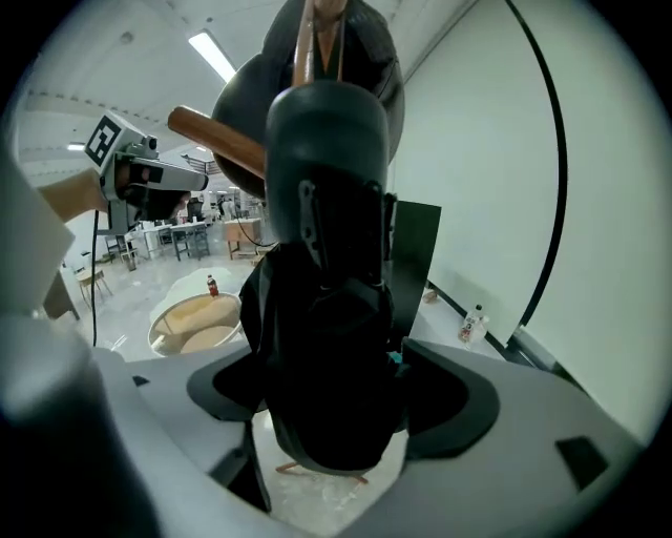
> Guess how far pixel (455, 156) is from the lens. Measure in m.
0.795 m.
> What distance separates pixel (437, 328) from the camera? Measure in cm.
80.8 cm.
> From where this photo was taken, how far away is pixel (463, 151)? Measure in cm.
71.4 cm.
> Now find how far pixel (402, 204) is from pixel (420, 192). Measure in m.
1.014 m.
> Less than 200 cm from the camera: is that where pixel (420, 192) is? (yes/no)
Yes.
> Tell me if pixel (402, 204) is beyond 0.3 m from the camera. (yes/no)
Yes.
